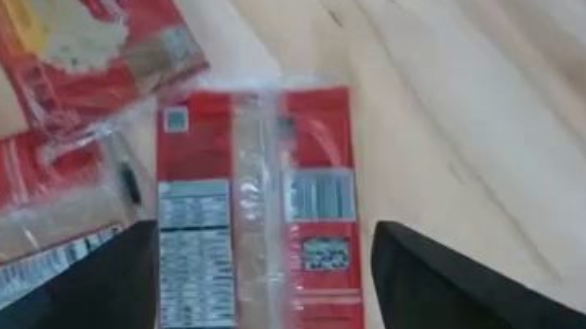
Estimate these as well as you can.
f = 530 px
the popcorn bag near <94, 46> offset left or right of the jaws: Left 8.2 cm.
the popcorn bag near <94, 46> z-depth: 30.0 cm.
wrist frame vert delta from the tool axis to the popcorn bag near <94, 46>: Up 0.9 cm.
